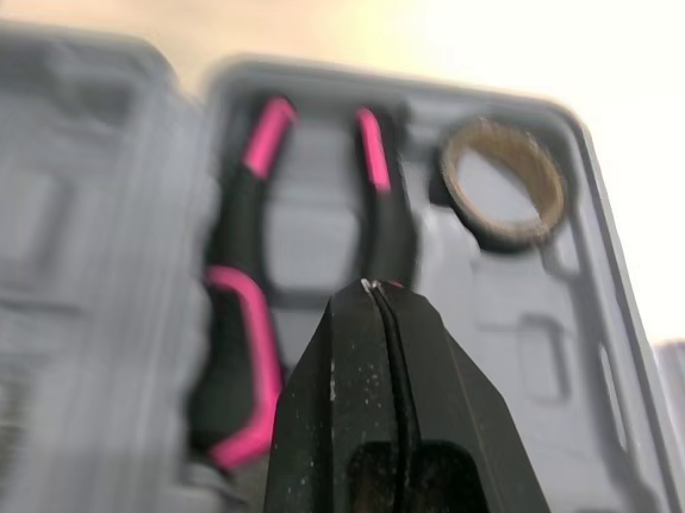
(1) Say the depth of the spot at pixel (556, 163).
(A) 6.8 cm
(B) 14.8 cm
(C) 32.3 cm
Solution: B
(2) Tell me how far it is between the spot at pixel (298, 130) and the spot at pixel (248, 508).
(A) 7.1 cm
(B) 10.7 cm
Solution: B
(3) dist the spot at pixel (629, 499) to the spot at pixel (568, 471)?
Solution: 1.4 cm
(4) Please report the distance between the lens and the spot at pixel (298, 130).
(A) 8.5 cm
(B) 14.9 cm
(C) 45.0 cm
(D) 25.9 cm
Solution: B
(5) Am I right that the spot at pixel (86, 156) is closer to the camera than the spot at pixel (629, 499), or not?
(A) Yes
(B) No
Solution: B
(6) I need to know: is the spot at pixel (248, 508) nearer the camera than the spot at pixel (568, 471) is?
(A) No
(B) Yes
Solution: B
